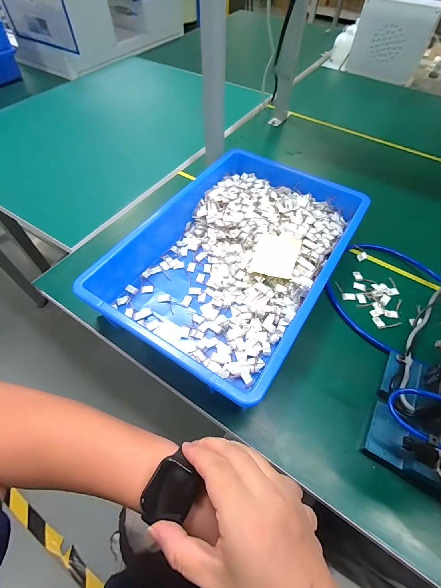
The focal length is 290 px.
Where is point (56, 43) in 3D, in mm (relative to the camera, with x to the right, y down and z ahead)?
(-529, -807, 921)

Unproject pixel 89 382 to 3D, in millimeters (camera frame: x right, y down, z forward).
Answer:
(-635, 429, 1385)

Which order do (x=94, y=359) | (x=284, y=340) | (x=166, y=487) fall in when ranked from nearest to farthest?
(x=166, y=487) → (x=284, y=340) → (x=94, y=359)

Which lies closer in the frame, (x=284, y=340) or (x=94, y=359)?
(x=284, y=340)

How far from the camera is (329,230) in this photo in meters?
0.508

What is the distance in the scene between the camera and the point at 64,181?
1082mm

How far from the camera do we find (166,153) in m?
1.200

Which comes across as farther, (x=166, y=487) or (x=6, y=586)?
(x=6, y=586)

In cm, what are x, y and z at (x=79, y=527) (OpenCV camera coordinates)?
(-43.8, 72.5, 88.8)

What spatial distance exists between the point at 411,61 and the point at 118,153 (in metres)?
1.067

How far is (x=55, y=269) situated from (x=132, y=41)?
1.051 metres

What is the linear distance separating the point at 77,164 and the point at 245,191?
0.832m

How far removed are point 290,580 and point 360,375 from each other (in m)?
0.287

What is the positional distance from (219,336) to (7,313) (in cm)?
136.4

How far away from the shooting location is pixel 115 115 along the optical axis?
1.068 m

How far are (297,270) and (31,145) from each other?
1.012 m

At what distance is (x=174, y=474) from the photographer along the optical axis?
0.252 metres

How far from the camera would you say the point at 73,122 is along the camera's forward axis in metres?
1.010

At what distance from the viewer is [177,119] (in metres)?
1.142

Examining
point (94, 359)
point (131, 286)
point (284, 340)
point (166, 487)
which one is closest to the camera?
point (166, 487)

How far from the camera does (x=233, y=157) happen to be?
588 millimetres

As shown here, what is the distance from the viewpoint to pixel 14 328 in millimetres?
1331
